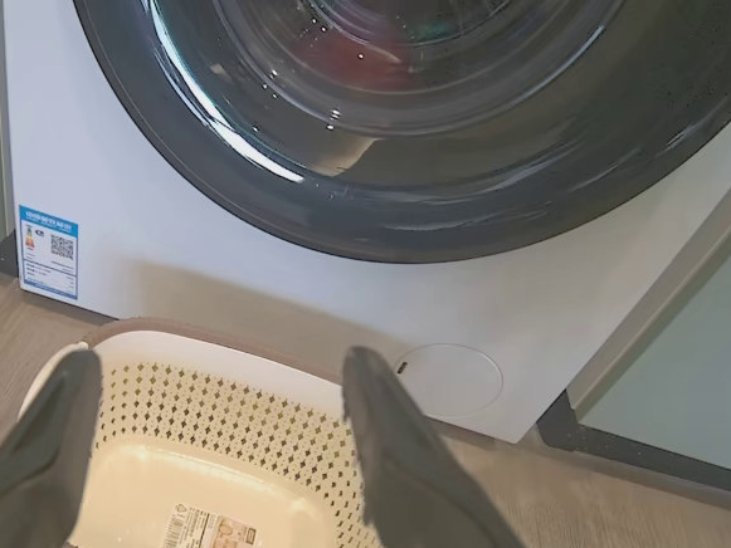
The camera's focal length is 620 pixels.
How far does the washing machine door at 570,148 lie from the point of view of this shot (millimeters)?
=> approximately 477 mm
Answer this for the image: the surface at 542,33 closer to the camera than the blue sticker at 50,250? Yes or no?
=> yes
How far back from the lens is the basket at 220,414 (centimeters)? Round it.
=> approximately 59 cm
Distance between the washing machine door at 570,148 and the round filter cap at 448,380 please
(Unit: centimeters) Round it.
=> approximately 30 cm
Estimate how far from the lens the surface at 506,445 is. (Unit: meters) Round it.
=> approximately 0.78 m
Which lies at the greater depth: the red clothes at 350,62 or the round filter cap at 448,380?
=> the round filter cap
